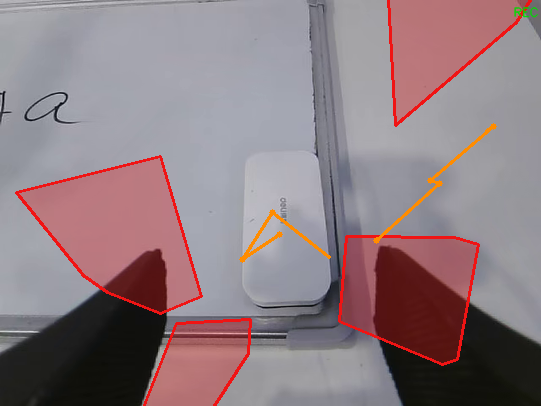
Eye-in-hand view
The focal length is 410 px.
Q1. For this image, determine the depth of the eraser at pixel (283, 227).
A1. 0.31 m.

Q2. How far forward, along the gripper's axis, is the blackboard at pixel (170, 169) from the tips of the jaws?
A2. 0.26 m.

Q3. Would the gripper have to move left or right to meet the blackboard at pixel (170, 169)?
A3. Left.

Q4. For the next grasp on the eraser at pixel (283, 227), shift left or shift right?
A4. Right.

